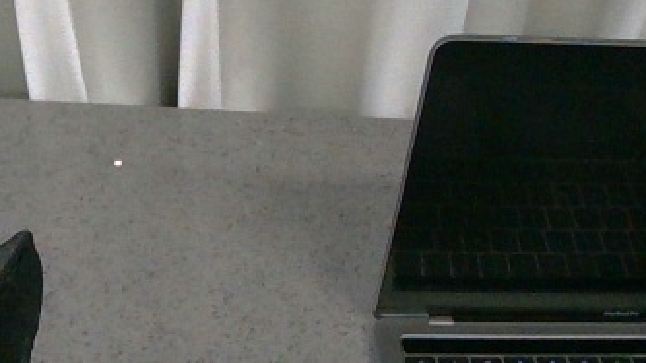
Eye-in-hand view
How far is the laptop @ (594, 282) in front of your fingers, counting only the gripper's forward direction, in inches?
Still 9.7 in.

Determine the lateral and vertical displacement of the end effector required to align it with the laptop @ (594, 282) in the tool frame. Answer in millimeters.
It's 166 mm to the right and 237 mm down in the gripper's frame.

